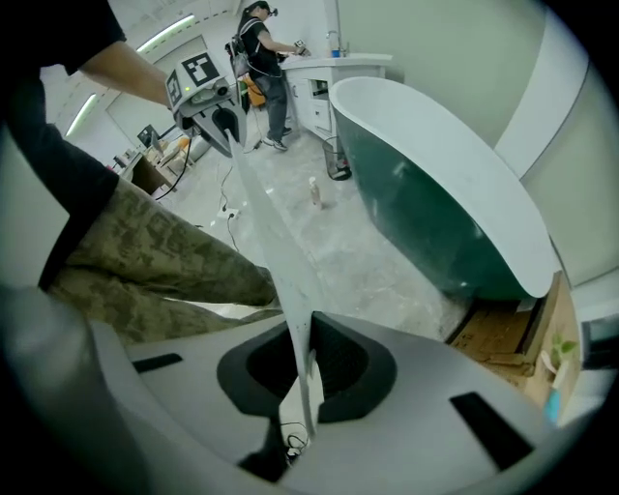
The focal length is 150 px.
(1) Report the depth value at the spot at (415, 186). In inches, please. Round it. Reply in plain English.
Solution: Somewhere near 16in.
(2) Report the depth value at the spot at (284, 199). In inches, please. Round it. Reply in plain English.
Solution: 43in, roughly.
(3) At what distance from the camera does the spot at (329, 138) appear (inches)? Round it. Reply in plain English.
Solution: Close to 38in.
(4) Given the spot at (302, 218) and the spot at (230, 193), return the one farther from the camera. Reply in plain English.
Solution: The spot at (230, 193) is farther.
